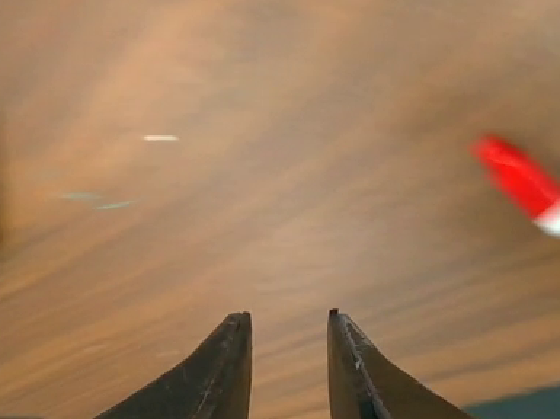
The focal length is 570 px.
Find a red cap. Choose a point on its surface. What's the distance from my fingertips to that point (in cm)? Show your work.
Where the fingertips would meet: at (286, 328), depth ≈ 14.9 cm
Red cap: at (528, 185), depth ≈ 19.1 cm
Forward = object depth - fingertip depth = 19.1 - 14.9 = 4.2 cm
Right of the fingertips ≈ 8.1 cm
Down from the fingertips ≈ -4.3 cm
Distance = √(forward² + right² + down²) = √(4.2² + 8.1² + (-4.3)²) = 10.1 cm
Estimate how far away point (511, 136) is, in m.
0.20
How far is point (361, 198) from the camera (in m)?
0.22
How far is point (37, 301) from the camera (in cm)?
31.3
